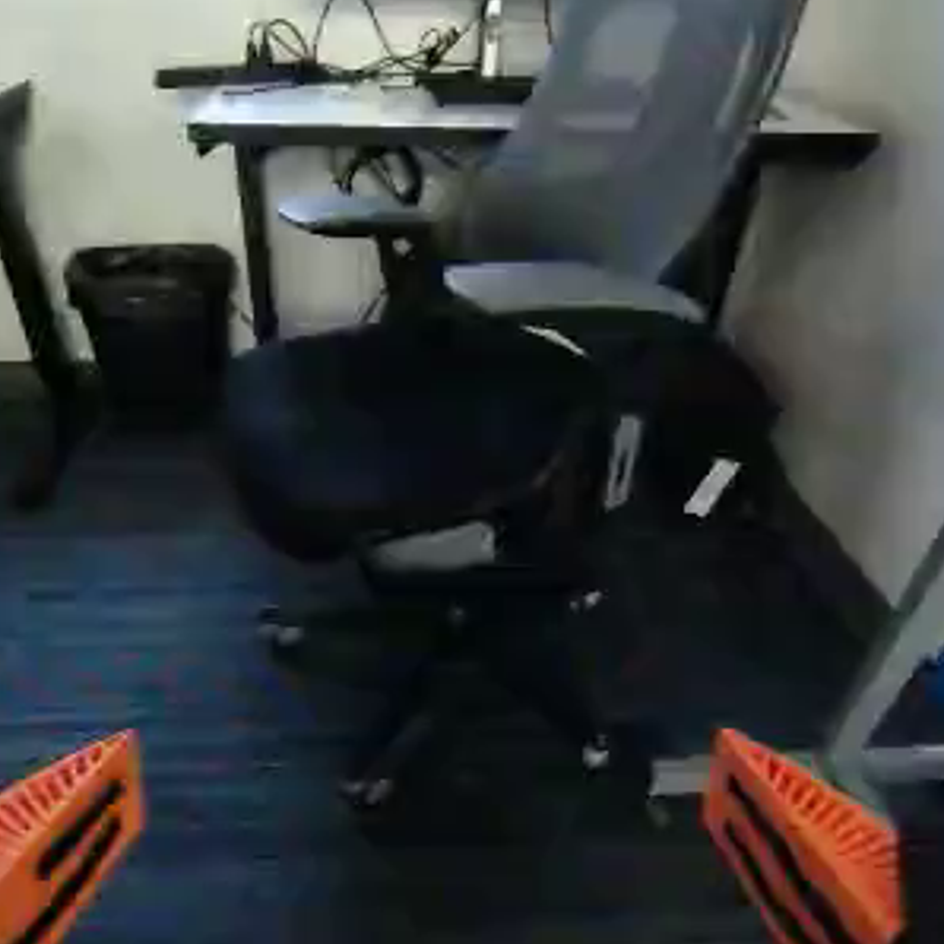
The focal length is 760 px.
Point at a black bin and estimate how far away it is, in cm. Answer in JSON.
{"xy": [150, 331], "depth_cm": 183.0}
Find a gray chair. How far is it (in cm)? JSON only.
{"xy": [628, 93], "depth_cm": 86.5}
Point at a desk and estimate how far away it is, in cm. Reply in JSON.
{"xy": [293, 112], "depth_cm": 136.4}
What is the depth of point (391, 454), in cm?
91.4
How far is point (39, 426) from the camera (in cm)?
202.7
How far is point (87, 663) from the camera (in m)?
1.38
